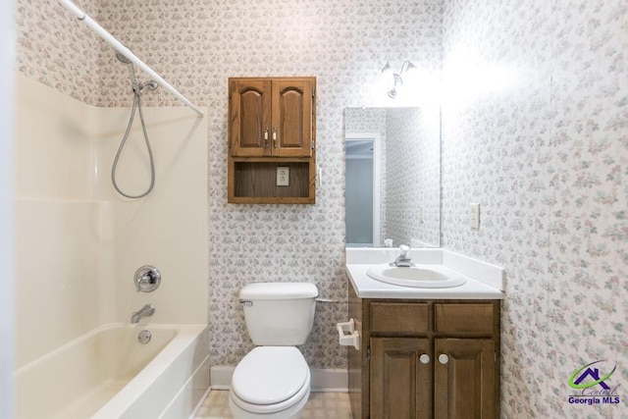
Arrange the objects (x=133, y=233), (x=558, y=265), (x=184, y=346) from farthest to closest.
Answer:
(x=133, y=233) → (x=184, y=346) → (x=558, y=265)

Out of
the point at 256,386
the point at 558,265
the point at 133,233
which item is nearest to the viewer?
the point at 558,265

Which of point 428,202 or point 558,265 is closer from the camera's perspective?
point 558,265

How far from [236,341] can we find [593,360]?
1838 mm

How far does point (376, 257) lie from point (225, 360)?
1.26 metres

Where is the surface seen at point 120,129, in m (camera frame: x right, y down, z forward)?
(-1.32, -0.55, 1.98)

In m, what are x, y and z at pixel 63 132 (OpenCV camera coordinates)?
(-1.49, -0.46, 1.73)

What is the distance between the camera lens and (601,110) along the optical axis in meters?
0.83

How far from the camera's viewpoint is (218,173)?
1.99m

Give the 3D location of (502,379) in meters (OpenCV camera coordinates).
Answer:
(0.83, 0.74, 1.27)

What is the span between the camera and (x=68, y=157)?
5.80 ft

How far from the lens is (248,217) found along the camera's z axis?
1986mm

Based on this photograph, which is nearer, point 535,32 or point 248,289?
point 535,32

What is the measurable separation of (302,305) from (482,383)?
3.23 feet

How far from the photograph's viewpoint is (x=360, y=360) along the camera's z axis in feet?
4.44

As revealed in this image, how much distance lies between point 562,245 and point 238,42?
2.08 meters

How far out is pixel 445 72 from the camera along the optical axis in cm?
190

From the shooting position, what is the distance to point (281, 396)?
1.27 meters

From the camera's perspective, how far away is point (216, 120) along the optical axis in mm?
1986

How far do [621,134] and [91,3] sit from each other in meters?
2.85

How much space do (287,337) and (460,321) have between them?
39.7 inches

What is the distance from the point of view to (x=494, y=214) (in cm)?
135

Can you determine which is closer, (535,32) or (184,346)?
(535,32)
